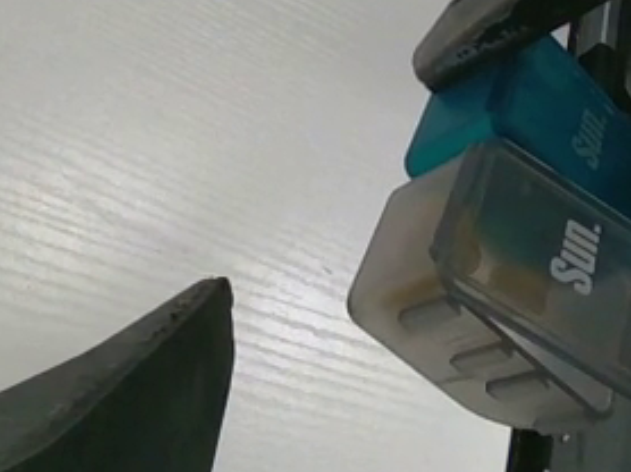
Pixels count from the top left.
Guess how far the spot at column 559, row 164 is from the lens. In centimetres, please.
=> The depth of the spot at column 559, row 164 is 13.3 cm.
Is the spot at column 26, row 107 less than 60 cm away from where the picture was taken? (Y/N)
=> Y
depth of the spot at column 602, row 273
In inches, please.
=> In this image, the depth of the spot at column 602, row 273 is roughly 5.0 in.
